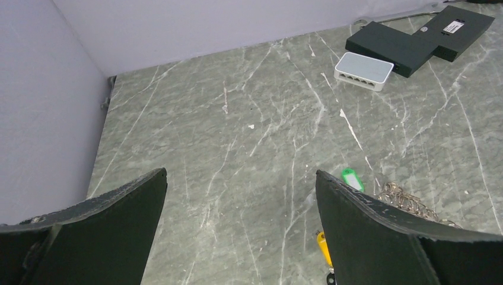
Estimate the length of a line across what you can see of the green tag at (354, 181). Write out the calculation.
True size ≈ 4.4 cm
Opposite edges: (343, 170), (363, 190)
Size in pixels = √((363 − 343)² + (190 − 170)²) = 28 px
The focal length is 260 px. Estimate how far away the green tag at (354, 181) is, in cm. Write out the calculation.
Depth = focal length × true size / size in pixels = 260 × 4.4 / 28 = 40.9 cm
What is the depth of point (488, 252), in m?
0.045
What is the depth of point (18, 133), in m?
0.389
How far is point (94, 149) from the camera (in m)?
0.557
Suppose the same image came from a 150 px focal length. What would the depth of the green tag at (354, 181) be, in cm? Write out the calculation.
Depth = focal length × true size / size in pixels = 150 × 4.4 / 28 = 23.6 cm
